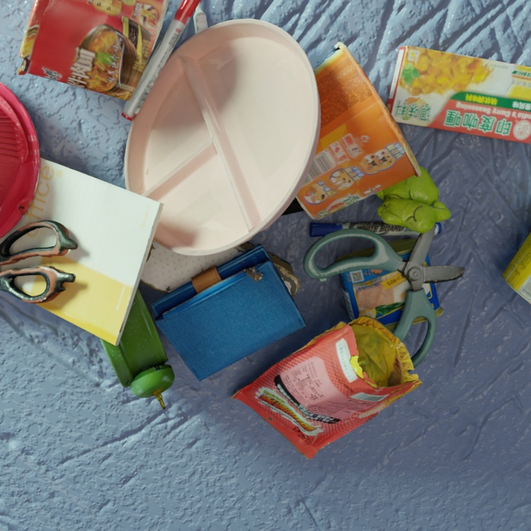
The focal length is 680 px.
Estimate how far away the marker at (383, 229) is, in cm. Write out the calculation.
Edge pixels: (308, 229), (441, 229)
Physical span across the view: about 14.8 cm
Span in the image = 441 - 308 = 133 px
Distance = focal length * physical span / span in the image = 680 * 14.8 / 133 = 75.7 cm
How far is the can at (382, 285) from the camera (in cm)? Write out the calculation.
Edge pixels: (346, 312), (435, 284)
Physical span across the view: about 10.3 cm
Span in the image = sqrt((435 - 346)^2 + (312 - 284)^2) = 93 px
Distance = focal length * physical span / span in the image = 680 * 10.3 / 93 = 75.3 cm
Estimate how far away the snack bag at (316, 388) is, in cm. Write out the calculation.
Edge pixels: (270, 425), (398, 339)
Physical span across the view: about 16.8 cm
Span in the image = sqrt((398 - 270)^2 + (425 - 339)^2) = 154 px
Distance = focal length * physical span / span in the image = 680 * 16.8 / 154 = 74.2 cm
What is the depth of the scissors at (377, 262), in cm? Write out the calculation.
Edge pixels: (311, 245), (430, 347)
Physical span across the view: about 16.6 cm
Span in the image = sqrt((430 - 311)^2 + (347 - 245)^2) = 157 px
Distance = focal length * physical span / span in the image = 680 * 16.6 / 157 = 71.9 cm
